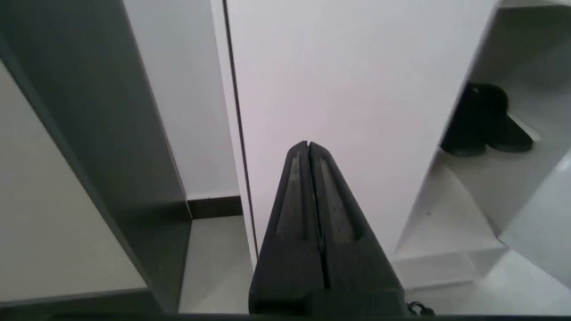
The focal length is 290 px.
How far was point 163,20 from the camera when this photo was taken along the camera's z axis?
0.44m

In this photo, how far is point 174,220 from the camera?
573 millimetres

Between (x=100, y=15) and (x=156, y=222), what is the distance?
308 millimetres

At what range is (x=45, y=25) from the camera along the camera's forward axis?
0.27 m

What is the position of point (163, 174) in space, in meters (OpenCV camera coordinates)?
(-0.222, 0.017, 0.539)

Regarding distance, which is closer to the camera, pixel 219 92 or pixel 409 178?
pixel 409 178

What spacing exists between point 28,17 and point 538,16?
617 mm

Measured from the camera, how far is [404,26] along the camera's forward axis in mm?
240

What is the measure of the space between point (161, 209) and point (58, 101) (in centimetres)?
27.6

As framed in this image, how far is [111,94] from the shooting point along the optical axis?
14.70 inches

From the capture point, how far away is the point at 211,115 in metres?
0.55

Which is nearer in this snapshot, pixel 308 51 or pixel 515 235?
pixel 308 51

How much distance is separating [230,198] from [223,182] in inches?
1.98

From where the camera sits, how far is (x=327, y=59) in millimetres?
251

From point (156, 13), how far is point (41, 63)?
0.742ft

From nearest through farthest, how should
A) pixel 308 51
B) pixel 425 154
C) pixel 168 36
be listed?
pixel 308 51 → pixel 425 154 → pixel 168 36

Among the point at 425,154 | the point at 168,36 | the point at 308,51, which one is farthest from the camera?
the point at 168,36

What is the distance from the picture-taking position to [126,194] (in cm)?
39.3

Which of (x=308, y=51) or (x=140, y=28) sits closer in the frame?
(x=308, y=51)

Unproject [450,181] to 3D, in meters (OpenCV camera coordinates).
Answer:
(0.345, 0.034, 0.609)

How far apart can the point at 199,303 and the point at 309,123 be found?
0.44 meters

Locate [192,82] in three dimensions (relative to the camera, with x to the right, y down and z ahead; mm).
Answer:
(-159, -143, 507)

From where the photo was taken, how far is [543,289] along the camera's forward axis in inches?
22.38
